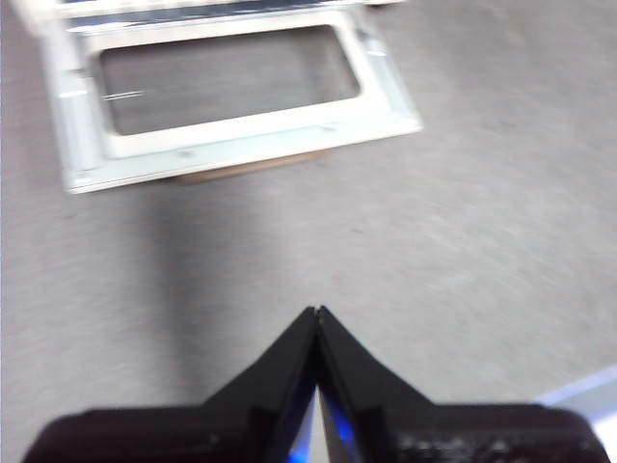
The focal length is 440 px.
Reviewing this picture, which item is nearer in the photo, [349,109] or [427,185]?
[349,109]

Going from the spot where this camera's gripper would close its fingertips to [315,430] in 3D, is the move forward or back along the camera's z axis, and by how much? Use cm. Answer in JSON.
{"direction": "forward", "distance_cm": 20.5}

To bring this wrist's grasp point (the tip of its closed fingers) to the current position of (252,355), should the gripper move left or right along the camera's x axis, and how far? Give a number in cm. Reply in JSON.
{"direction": "left", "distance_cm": 5.0}

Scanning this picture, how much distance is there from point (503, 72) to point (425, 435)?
521 mm

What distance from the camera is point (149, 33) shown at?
1.247ft

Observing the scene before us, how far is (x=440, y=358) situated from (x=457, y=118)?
24.6 cm

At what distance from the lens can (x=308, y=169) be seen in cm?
40.5

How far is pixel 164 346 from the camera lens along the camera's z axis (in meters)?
0.329

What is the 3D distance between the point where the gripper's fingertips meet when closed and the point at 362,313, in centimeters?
24.8

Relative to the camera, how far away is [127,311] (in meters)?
0.333

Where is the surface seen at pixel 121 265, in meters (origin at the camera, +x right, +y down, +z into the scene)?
(-0.152, 0.026, 0.344)

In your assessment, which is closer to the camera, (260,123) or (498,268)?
(260,123)

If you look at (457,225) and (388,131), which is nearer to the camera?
(388,131)

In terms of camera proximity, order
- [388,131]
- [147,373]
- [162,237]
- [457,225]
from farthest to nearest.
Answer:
[457,225] > [388,131] > [162,237] > [147,373]

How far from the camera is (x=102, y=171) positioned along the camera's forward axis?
1.061ft

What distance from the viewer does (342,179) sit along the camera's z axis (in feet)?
1.336

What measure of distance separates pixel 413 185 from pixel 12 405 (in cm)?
36.2

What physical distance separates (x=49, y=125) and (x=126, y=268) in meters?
0.147

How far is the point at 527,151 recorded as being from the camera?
1.501 feet

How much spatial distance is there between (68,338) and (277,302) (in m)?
0.153

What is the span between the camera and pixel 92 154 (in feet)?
1.071

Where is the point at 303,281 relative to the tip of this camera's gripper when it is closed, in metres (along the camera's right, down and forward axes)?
(-0.012, 0.011, 0.243)

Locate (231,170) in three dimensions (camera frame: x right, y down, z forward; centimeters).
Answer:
(-7.5, -5.5, 39.1)

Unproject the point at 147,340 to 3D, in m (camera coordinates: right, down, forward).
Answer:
(-0.126, 0.081, 0.328)

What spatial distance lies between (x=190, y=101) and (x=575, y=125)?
407mm

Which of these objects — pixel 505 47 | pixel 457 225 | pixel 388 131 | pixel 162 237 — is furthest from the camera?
pixel 505 47

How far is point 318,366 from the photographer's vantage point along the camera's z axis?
0.113 metres
